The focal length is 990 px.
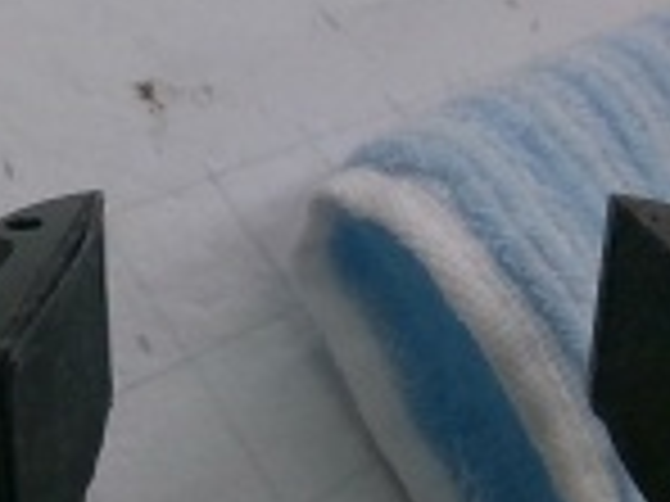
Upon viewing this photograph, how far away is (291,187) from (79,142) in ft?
0.108

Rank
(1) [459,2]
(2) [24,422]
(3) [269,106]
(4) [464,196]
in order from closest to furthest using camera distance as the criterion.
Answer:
(2) [24,422], (4) [464,196], (3) [269,106], (1) [459,2]

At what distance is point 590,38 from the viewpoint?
19.0 cm

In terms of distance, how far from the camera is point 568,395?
109 millimetres

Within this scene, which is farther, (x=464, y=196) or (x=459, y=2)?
(x=459, y=2)

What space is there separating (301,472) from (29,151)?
2.31 inches

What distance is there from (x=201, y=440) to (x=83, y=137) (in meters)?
0.049

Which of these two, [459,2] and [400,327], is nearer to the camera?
[400,327]

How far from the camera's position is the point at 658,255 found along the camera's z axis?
3.72 inches

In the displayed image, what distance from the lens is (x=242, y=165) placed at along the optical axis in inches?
5.93

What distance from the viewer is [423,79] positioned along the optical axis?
17.8 centimetres

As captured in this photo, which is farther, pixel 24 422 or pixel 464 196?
pixel 464 196

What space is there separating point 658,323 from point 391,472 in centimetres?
4.9

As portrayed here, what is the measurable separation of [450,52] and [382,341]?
2.78 inches

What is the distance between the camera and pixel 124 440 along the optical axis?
0.119 m

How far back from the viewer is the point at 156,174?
14.3 centimetres

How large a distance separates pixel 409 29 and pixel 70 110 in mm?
70

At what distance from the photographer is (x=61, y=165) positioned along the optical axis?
13.8cm

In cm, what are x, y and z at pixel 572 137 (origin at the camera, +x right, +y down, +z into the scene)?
(3.9, -1.9, 16.7)

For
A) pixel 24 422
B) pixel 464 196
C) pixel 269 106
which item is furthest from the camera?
pixel 269 106

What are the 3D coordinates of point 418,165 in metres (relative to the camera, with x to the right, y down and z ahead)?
(0.011, -0.012, 0.134)

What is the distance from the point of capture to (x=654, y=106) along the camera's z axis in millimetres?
182

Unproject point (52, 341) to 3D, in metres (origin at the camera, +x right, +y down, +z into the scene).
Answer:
(-0.023, 0.007, 0.077)
